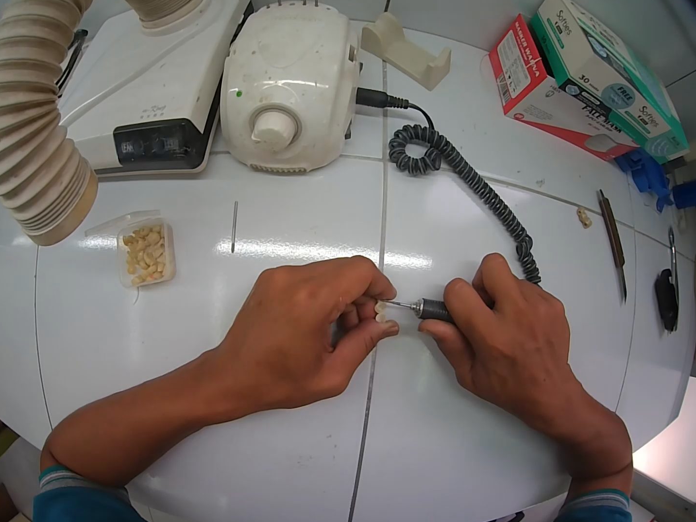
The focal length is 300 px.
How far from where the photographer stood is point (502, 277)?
201mm

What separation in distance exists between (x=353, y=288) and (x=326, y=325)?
1.08 inches

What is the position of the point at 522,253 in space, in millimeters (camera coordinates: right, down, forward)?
(166, -9, 248)

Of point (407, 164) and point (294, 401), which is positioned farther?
point (407, 164)

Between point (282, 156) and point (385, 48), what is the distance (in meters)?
0.174

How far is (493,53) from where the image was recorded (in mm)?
266

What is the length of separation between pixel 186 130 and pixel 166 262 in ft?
0.357

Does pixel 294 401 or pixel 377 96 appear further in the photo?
pixel 377 96

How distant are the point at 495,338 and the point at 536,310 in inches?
1.59

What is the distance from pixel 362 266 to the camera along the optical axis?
0.628ft

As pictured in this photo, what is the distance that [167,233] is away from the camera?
0.215 metres

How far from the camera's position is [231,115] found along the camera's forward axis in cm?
18.5

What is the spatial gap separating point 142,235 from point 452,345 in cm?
27.2

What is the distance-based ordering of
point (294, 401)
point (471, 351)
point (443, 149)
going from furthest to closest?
point (443, 149)
point (471, 351)
point (294, 401)

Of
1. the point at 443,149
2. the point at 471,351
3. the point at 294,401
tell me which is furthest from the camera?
the point at 443,149

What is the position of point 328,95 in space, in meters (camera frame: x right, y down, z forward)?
(-0.012, -0.115, 0.184)

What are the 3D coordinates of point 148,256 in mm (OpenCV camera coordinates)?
(-172, -7, 218)

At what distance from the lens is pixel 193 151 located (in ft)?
0.626

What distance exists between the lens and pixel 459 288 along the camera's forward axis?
0.681 ft

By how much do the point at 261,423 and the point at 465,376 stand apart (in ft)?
0.579

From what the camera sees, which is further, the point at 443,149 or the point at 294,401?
the point at 443,149

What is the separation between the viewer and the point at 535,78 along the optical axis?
0.665 ft

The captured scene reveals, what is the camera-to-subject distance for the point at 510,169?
0.266 metres
